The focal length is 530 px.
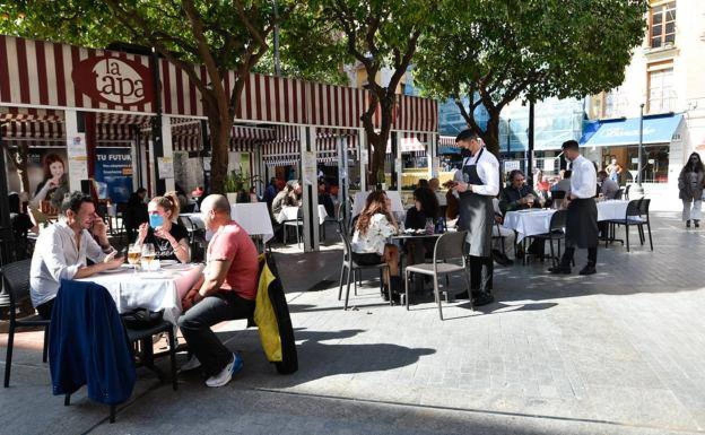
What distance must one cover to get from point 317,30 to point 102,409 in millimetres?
10329

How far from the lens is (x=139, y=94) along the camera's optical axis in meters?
8.34

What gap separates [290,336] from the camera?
160 inches

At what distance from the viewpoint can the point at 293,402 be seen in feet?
12.0

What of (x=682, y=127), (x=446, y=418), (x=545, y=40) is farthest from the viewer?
(x=682, y=127)

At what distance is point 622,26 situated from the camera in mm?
12805

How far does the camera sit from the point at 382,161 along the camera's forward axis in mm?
10523

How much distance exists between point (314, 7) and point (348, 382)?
6.92 metres

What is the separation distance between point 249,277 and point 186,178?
13463 millimetres

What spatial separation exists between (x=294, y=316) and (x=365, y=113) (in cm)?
566

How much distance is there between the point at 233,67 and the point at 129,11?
113 inches

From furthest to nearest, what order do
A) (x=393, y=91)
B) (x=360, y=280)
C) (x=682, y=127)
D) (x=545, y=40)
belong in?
1. (x=682, y=127)
2. (x=545, y=40)
3. (x=393, y=91)
4. (x=360, y=280)

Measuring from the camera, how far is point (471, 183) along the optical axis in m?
6.15

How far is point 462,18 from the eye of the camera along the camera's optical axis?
8.70 meters

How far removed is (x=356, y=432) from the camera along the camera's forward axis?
10.5 ft

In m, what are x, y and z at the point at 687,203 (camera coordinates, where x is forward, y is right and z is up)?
(12.51, 7.89, 0.34)

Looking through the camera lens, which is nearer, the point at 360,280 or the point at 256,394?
the point at 256,394

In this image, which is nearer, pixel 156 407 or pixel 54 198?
pixel 156 407

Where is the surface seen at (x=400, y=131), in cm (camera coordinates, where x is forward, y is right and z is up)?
(1315, 120, 214)

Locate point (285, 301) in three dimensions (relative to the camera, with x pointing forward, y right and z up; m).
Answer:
(4.14, -0.52, -0.66)

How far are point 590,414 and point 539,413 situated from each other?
311mm

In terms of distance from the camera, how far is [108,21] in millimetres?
9469

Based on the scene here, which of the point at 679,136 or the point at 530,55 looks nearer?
the point at 530,55
